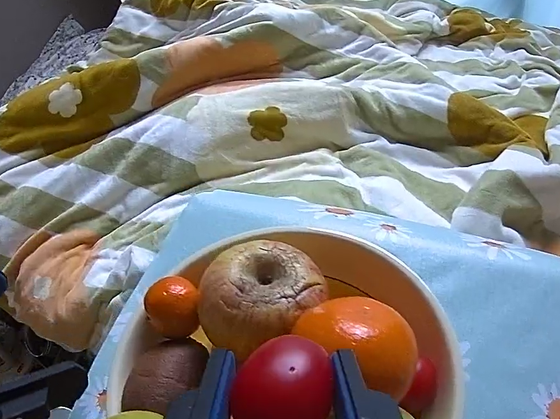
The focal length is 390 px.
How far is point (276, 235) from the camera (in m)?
0.25
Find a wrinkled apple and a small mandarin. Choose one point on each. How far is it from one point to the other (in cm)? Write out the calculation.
Wrinkled apple: at (261, 296), depth ≈ 19.1 cm
Small mandarin: at (170, 305), depth ≈ 21.9 cm
Gap in the image plane ≈ 5.4 cm
Depth gap = 21.9 - 19.1 = 2.8 cm
Total distance = √(gap in the image plane² + depth gap²) = √(5.4² + 2.8²) = 6.1 cm
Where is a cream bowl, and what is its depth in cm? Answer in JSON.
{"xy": [443, 338], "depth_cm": 19.6}
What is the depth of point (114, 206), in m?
0.63
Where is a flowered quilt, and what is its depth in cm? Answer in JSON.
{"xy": [341, 115], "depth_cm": 60.3}
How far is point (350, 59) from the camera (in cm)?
71.0
